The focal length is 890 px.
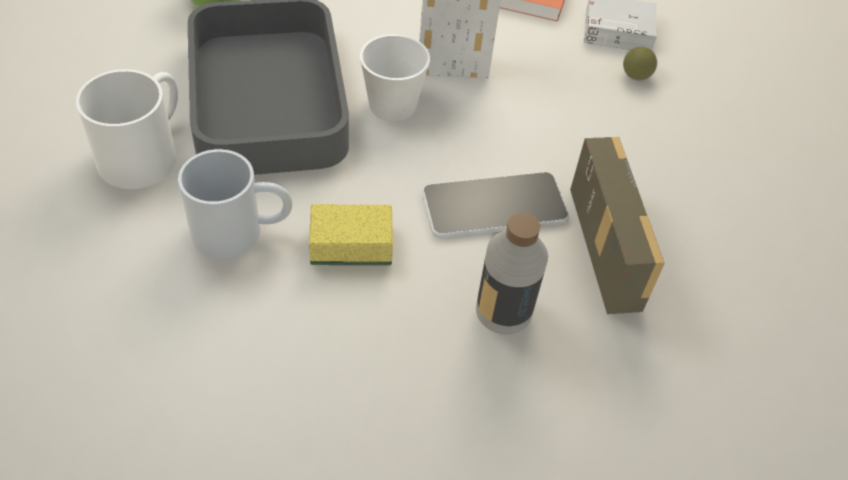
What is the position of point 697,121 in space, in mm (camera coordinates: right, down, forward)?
(340, -147, 1110)

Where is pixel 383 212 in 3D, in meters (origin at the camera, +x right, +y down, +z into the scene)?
(-0.043, -0.029, 0.938)

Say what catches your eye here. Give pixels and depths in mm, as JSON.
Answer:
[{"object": "mug", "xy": [133, 142], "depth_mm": 932}, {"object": "bin", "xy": [267, 84], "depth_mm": 1099}]

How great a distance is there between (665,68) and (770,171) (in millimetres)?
203

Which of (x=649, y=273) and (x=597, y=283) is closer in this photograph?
(x=649, y=273)

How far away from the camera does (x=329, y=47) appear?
1099 mm

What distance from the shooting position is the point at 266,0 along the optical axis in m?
1.124

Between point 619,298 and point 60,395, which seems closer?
point 60,395

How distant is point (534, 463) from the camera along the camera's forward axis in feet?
2.659

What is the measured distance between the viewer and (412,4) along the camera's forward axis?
1.222 m

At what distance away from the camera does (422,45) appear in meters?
1.050

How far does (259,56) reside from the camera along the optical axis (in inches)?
44.51

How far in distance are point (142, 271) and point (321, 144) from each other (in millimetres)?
235

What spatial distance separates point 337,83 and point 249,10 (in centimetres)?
18.4

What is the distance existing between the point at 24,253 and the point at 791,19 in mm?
1039

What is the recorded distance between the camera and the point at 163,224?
3.136ft

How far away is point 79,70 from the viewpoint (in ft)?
3.602

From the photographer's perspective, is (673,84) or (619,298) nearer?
(619,298)
